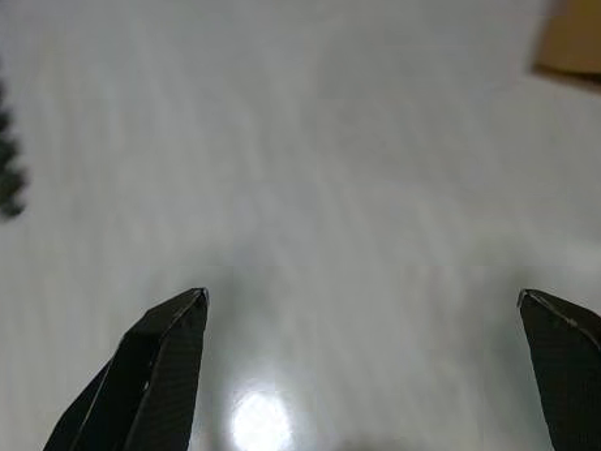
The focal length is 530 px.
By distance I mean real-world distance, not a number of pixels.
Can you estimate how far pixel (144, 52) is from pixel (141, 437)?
Approximately 84.6 cm
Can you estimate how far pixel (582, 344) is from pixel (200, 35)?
Approximately 83.3 cm
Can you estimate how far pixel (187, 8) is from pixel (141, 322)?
Approximately 84.8 cm
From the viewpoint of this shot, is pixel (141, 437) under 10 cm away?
Yes
